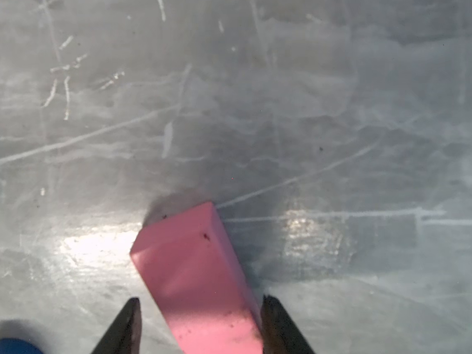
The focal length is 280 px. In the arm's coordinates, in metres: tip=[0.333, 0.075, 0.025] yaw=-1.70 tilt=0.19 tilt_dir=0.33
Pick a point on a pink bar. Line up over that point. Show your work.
Pink bar: pixel (182, 252)
Spot straight below the gripper: (199, 312)
Offset right in the image ≈ -0.004 m
Offset up in the image ≈ 0.024 m
Image right, in the arm's axes = (cos(yaw), sin(yaw)) = (cos(-1.70), sin(-1.70)) = (-0.129, -0.992)
Image up, in the arm's axes = (-sin(yaw), cos(yaw)) = (0.992, -0.129)
Move = offset right × image right + offset up × image up = -0.004 × (-0.129, -0.992) + 0.024 × (0.992, -0.129) = (0.024, 0.001) m
Target = tip + move = (0.333, 0.075) + (0.024, 0.001) = (0.357, 0.076) m
Distance to move = √(0.024² + 0.001²) = 0.024 m
Lined up before the move (within 0.02 m)? 0.024 ≥ 0.02, so no
